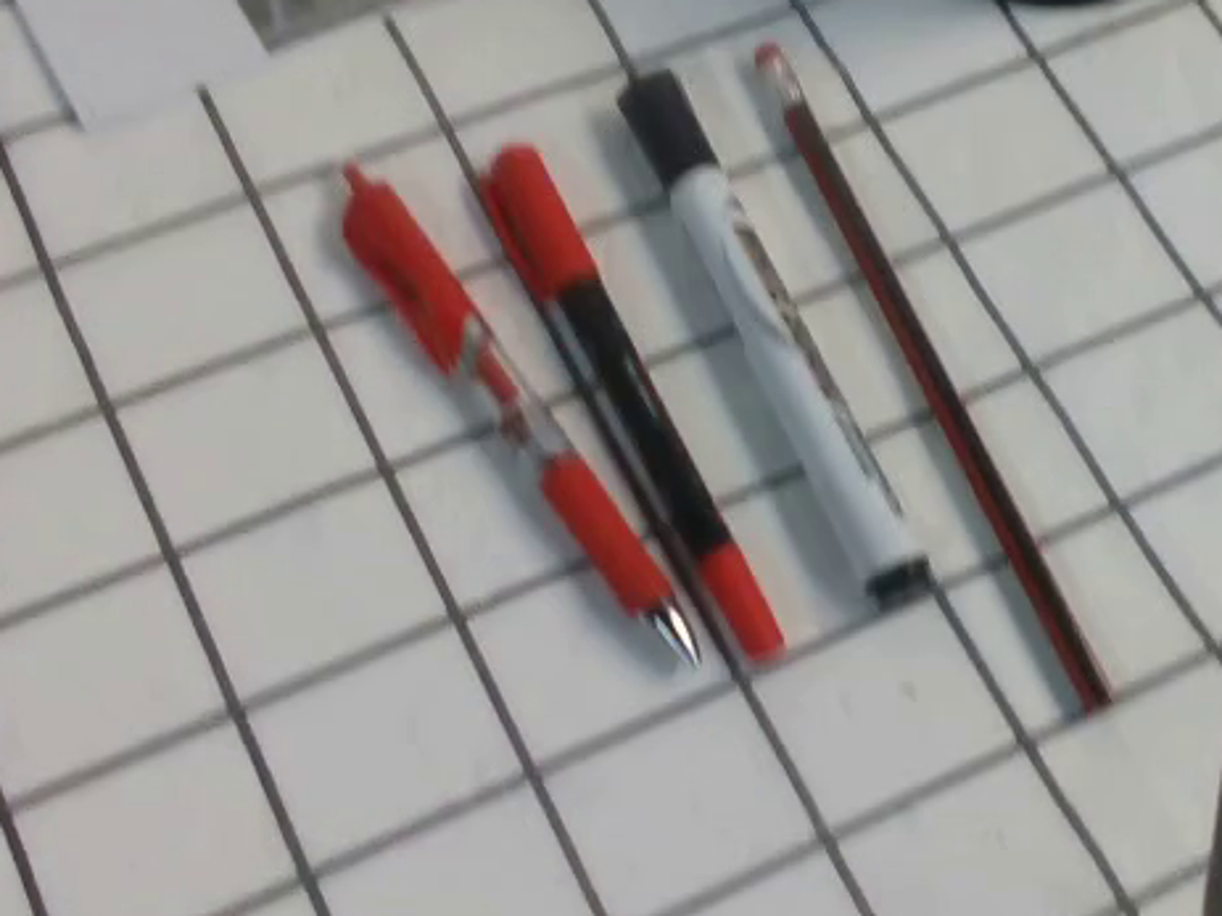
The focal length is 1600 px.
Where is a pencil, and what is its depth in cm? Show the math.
Location: (874, 265)
Endpoints: (763, 49), (1101, 706)
Apparent span = sqrt((1101 - 763)^2 + (706 - 49)^2) = 739 px
True span: about 18.1 cm
Distance from the camera = focal length * true span / apparent span = 1600 * 18.1 / 739 = 39.2 cm
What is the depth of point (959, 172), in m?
0.394
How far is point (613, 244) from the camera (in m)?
0.380
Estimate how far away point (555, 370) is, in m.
0.367
